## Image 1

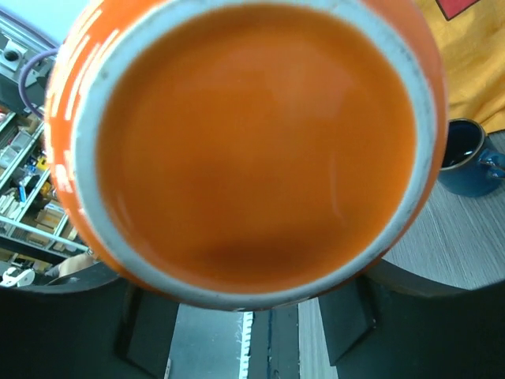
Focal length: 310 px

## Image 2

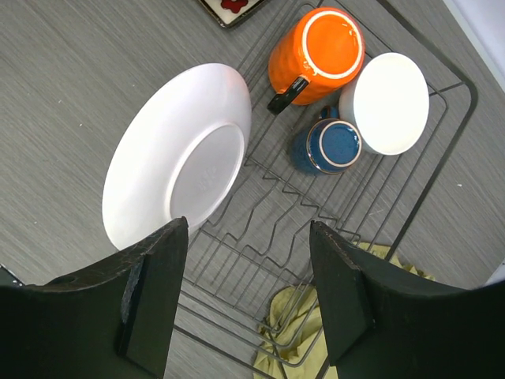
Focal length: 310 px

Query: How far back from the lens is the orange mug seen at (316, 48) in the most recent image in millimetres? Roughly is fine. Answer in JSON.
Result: {"result_mm": 316}
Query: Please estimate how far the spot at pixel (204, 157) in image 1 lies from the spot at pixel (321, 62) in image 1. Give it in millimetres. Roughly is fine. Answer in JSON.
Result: {"result_mm": 30}
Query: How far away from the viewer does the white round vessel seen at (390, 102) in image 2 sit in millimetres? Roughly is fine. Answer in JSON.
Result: {"result_mm": 359}
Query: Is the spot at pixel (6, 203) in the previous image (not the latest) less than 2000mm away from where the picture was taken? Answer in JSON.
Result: {"result": false}
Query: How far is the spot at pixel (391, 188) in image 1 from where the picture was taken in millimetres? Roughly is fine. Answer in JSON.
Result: {"result_mm": 69}
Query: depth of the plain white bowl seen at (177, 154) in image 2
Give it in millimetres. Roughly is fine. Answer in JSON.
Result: {"result_mm": 238}
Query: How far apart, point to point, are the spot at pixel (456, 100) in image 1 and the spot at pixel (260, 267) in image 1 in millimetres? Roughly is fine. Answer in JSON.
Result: {"result_mm": 412}
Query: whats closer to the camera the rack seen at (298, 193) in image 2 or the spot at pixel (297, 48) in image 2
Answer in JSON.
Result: {"result": "spot at pixel (297, 48) in image 2"}
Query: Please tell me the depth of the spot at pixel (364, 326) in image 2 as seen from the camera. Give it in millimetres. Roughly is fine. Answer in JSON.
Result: {"result_mm": 76}
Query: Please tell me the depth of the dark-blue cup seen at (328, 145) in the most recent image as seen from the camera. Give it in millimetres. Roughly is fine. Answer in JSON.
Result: {"result_mm": 328}
